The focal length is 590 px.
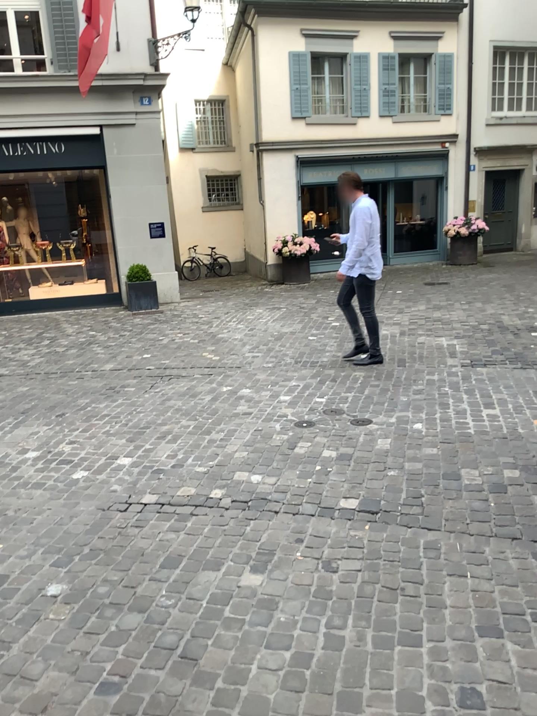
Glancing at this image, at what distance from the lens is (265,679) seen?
6.77 ft

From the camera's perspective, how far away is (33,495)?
3.62 metres

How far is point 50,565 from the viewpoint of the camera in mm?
2852

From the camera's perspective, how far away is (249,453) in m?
4.05

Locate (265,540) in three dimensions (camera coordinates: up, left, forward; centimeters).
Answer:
(-96, 1, 299)

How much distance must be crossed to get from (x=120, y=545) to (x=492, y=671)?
1.80 metres

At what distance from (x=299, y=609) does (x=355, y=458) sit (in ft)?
5.02

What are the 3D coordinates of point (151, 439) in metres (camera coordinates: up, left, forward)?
(-0.66, 0.86, 4.38)

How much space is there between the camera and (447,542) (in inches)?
112

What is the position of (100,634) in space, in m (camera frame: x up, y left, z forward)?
(-1.12, 0.66, 2.33)

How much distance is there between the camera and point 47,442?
4.45 m

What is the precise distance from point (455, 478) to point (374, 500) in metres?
0.54

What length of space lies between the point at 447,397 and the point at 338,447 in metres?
1.28

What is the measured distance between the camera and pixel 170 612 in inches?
96.5

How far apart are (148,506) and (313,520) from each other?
96 cm

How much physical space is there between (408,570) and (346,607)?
0.38 metres

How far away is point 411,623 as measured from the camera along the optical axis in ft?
7.55

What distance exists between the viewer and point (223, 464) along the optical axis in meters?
3.91
